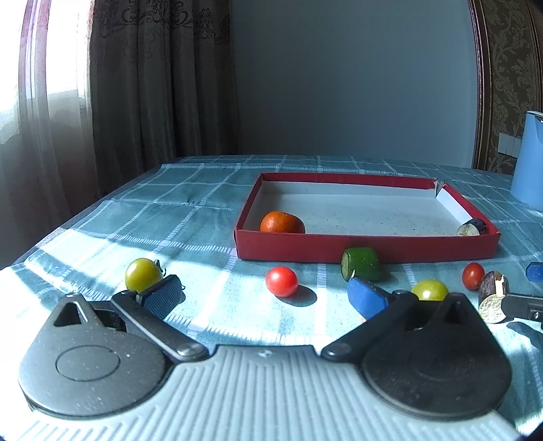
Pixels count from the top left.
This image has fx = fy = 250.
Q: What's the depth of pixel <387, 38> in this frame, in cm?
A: 87.2 cm
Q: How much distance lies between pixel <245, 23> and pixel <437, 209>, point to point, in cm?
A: 133.2 cm
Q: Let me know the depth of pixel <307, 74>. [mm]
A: 1107 mm
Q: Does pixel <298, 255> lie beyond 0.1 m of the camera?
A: Yes
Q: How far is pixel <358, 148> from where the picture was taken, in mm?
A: 1165 mm
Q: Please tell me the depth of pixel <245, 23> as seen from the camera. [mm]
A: 1086 mm
